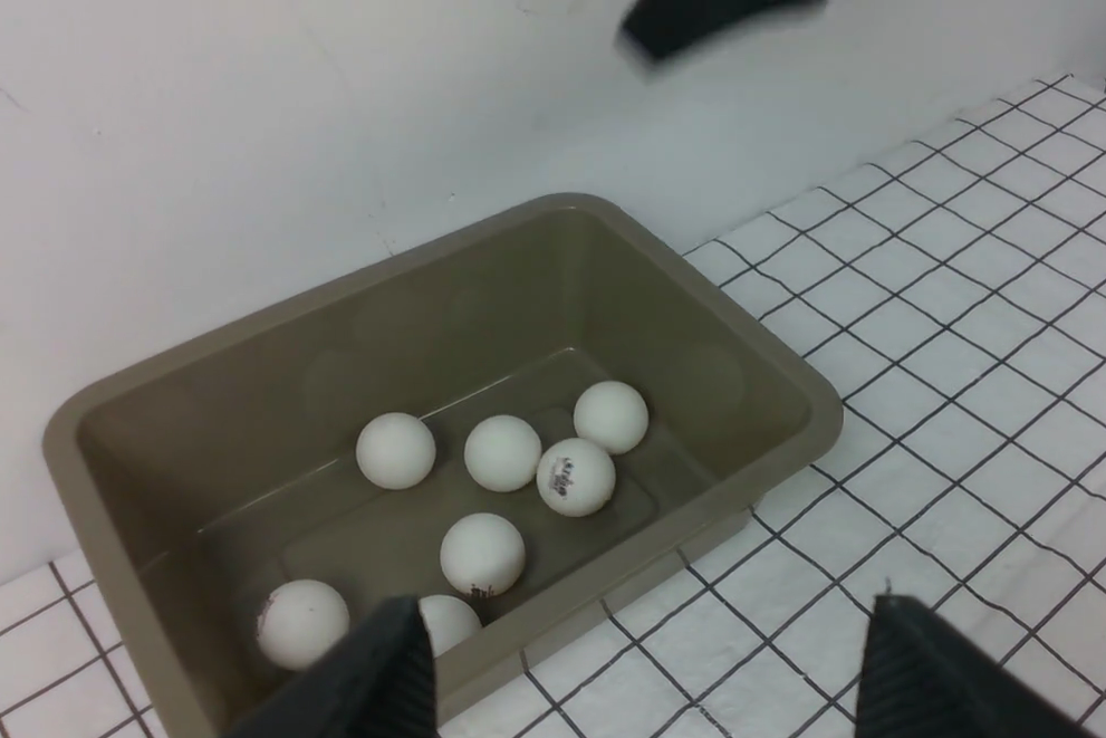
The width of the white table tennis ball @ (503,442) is 3.9 centimeters.
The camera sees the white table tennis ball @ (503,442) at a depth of 50.7 centimeters.
